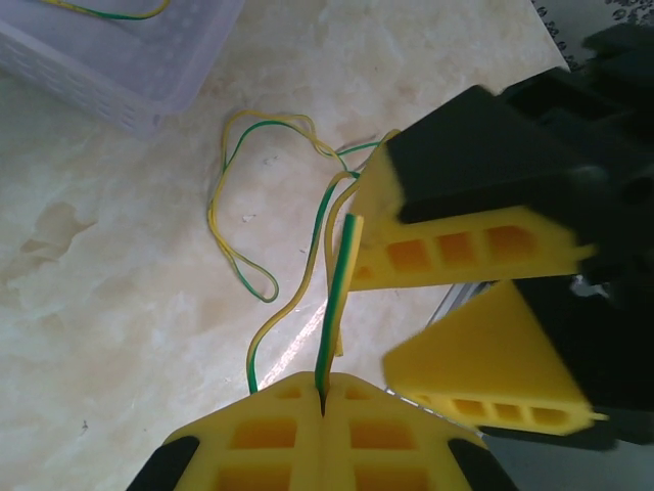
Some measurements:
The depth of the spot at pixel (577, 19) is 22.2 inches.
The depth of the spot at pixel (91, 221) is 10.5 inches.
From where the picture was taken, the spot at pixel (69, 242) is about 10.2 inches away.
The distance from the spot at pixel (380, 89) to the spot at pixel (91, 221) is 11.0 inches.
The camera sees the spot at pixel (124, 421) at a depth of 10.4 inches.
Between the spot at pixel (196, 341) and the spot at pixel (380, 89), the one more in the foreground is the spot at pixel (196, 341).
